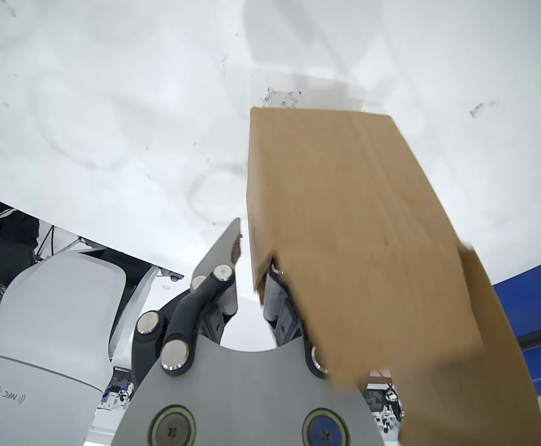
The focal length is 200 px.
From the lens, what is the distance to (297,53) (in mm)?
118

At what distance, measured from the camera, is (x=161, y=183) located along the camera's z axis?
195 millimetres

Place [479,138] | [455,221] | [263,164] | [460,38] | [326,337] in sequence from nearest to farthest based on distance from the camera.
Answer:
[326,337] < [263,164] < [460,38] < [479,138] < [455,221]

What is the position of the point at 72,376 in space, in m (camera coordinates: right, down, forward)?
(-0.278, 0.239, 0.269)

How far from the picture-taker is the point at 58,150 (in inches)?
6.90

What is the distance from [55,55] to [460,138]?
0.978ft

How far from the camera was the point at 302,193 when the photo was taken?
0.07 metres

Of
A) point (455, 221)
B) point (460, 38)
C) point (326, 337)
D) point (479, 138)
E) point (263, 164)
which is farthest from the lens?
point (455, 221)

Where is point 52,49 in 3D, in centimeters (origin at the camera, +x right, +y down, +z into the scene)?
(-14.1, -11.1, 12.0)

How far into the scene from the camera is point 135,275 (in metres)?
0.41

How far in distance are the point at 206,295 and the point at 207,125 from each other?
0.13 m

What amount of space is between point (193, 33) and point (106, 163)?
138 millimetres

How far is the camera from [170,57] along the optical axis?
124 mm

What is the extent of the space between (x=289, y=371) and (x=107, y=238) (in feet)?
0.99

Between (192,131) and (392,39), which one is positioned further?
(192,131)

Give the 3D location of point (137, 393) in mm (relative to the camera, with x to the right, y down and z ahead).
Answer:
(-33, 47, 49)

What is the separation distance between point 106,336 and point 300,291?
0.43 meters

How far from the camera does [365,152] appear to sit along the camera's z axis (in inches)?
3.29

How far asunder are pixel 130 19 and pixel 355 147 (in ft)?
0.49

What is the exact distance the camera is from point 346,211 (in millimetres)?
68

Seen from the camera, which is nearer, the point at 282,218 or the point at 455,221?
the point at 282,218

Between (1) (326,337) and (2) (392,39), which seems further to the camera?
(2) (392,39)

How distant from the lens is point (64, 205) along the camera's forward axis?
226 millimetres
